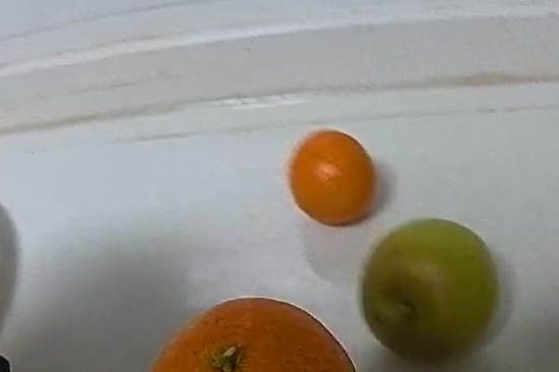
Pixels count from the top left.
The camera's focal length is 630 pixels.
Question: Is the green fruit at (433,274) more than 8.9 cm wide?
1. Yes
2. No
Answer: 2.

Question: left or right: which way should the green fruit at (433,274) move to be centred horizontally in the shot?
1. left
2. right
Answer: 1.

